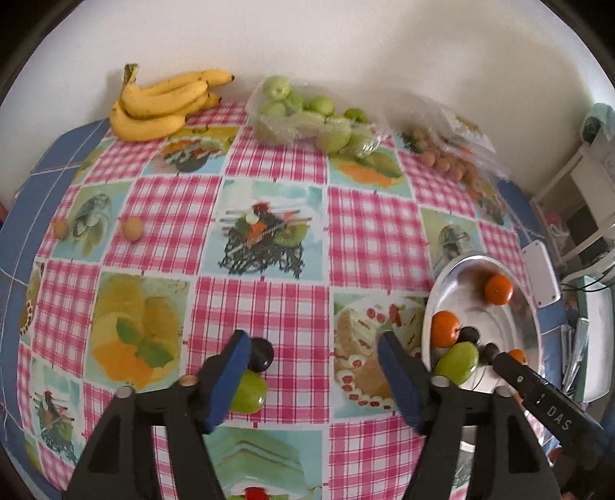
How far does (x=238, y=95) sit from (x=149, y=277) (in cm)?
34.0

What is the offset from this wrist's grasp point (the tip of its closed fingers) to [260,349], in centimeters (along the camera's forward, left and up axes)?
(3.9, 3.8, -2.4)

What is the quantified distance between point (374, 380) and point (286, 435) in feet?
0.30

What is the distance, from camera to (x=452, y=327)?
193 millimetres

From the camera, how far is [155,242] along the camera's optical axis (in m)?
0.21

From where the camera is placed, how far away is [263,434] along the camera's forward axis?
0.16m

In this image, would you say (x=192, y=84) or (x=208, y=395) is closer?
(x=208, y=395)

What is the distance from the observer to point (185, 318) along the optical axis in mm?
184

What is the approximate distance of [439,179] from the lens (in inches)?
13.02

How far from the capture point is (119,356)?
15.5 centimetres

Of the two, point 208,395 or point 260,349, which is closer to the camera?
point 208,395

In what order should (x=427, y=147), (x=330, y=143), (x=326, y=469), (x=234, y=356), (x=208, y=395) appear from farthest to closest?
(x=427, y=147)
(x=330, y=143)
(x=326, y=469)
(x=234, y=356)
(x=208, y=395)

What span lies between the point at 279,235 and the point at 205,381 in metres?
0.18

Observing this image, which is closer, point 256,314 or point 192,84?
point 256,314

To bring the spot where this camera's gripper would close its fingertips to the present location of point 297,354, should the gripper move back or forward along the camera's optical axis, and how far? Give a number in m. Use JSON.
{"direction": "forward", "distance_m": 0.061}

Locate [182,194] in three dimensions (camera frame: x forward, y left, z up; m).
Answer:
(0.232, 0.147, 0.087)

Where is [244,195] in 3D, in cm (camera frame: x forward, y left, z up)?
(24.4, 7.4, 8.3)

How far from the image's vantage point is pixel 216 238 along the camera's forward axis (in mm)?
220

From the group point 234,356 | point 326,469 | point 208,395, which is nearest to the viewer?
point 208,395

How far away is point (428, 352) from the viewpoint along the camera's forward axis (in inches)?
6.93

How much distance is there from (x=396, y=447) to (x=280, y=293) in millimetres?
185

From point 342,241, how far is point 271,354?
5.21 inches

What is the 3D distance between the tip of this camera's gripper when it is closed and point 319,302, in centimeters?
8.2

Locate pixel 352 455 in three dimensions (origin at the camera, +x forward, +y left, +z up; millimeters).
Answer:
(158, -36, -162)

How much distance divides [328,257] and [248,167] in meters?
0.15

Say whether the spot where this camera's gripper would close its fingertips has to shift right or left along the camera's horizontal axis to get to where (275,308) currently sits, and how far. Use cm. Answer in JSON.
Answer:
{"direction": "left", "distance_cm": 3.2}

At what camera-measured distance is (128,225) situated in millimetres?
185
